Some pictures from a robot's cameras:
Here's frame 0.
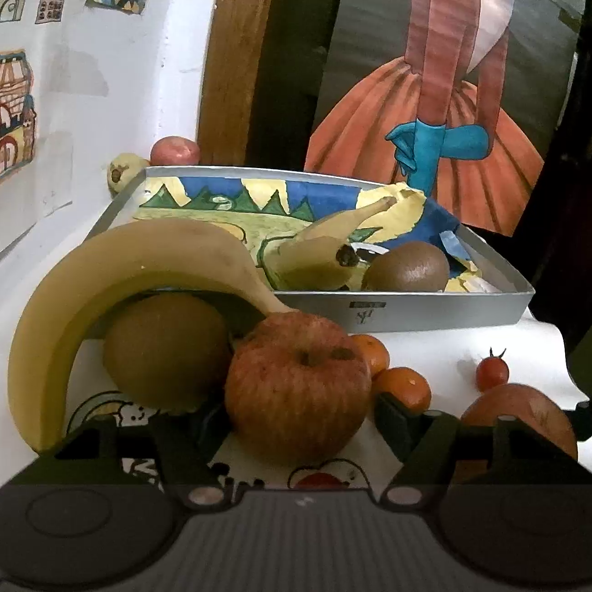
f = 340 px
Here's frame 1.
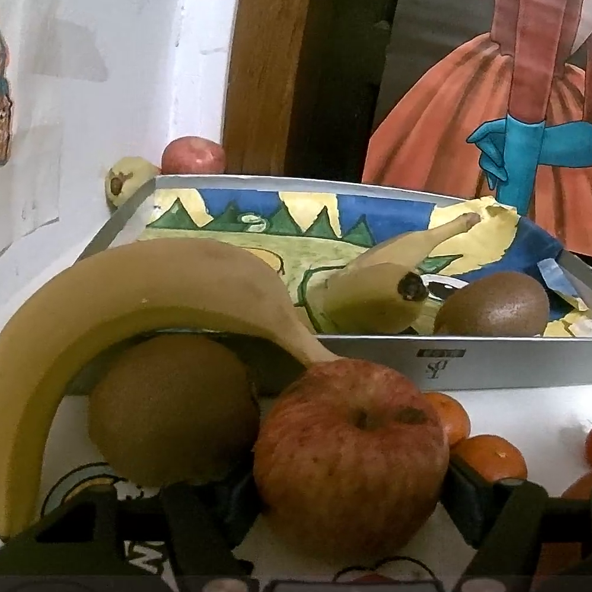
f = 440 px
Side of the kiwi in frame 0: right.
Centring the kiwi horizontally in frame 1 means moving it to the right.
